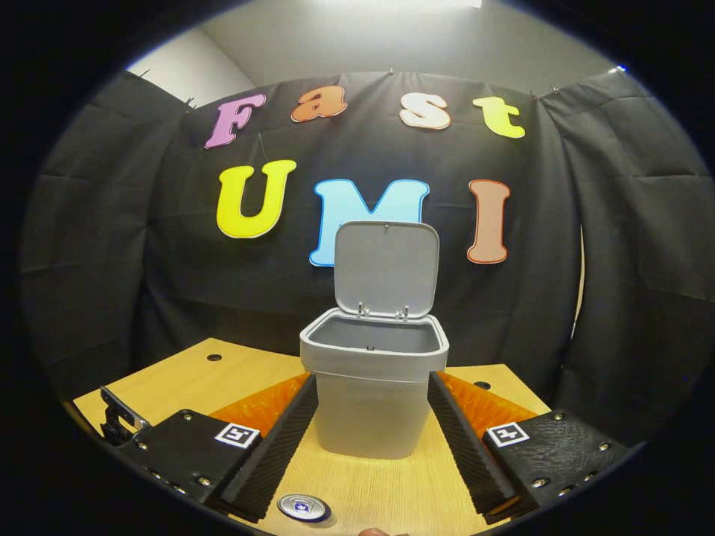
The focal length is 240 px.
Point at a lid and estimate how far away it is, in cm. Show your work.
Location: (386, 250)
Endpoints: (334, 267), (437, 270)
Span in the image = sqrt((437 - 334)^2 + (270 - 267)^2) = 103 px
True span: about 19.4 cm
Distance = focal length * true span / span in the image = 240 * 19.4 / 103 = 45.2 cm
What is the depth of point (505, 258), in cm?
69.1
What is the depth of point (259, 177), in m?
0.677
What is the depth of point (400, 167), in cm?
65.7
